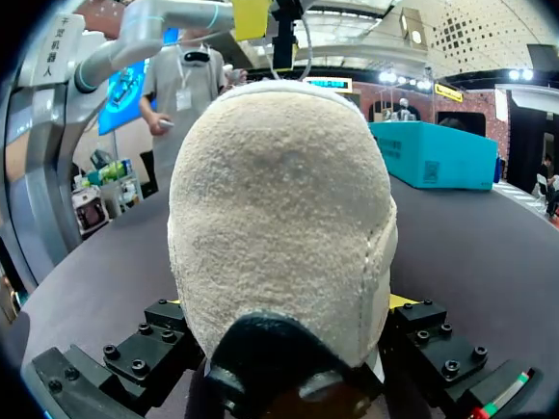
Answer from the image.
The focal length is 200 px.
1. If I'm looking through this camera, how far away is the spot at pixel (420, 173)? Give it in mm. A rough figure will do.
336 millimetres
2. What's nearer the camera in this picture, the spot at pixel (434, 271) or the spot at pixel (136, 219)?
The spot at pixel (434, 271)
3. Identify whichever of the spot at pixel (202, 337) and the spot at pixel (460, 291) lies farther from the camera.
The spot at pixel (460, 291)
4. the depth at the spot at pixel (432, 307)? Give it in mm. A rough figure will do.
59 millimetres
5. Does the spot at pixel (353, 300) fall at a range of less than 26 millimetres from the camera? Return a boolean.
False
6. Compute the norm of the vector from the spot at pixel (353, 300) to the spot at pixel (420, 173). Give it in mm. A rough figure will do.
403 millimetres
